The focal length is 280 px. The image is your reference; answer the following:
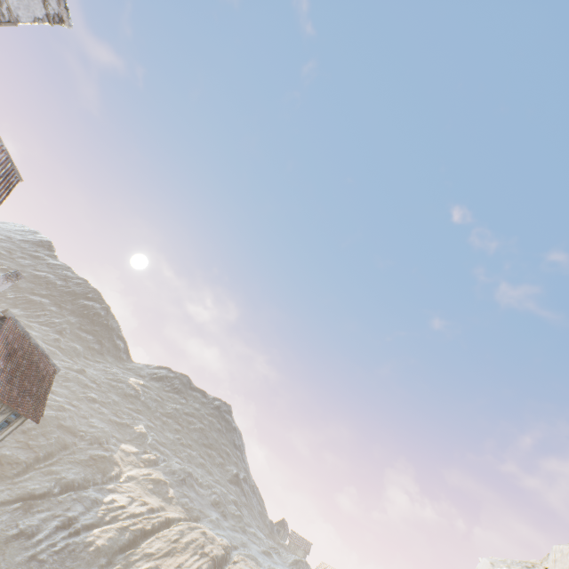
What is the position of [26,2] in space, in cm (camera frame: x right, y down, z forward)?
(-1039, -1136, 1145)

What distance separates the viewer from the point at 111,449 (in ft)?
168

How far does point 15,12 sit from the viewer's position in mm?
11320

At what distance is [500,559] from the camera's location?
1869cm

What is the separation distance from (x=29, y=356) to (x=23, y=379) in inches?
54.6

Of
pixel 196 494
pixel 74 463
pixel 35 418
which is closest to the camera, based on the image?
pixel 35 418

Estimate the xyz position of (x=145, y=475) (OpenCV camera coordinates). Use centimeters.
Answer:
(-2548, 3492, 5209)

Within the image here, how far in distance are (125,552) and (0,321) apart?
34.7 meters

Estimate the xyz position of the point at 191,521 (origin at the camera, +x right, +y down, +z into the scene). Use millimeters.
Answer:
(-15746, 40157, 48219)

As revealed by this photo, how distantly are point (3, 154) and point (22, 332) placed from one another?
10.2m

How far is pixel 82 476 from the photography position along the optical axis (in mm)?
40250

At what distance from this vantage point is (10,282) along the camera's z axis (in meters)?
17.4

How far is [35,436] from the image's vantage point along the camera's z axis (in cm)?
4088

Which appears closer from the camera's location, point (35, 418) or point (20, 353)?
point (20, 353)

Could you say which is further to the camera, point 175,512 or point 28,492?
point 175,512

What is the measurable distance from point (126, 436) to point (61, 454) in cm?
2188

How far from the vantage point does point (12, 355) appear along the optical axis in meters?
16.2

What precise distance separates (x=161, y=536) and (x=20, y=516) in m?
17.0

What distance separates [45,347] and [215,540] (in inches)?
2521

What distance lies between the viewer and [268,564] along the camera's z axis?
4950 cm

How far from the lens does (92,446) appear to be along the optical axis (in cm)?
4866

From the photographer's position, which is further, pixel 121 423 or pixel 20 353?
pixel 121 423

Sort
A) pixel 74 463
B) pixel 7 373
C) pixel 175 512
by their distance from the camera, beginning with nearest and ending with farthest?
1. pixel 7 373
2. pixel 74 463
3. pixel 175 512
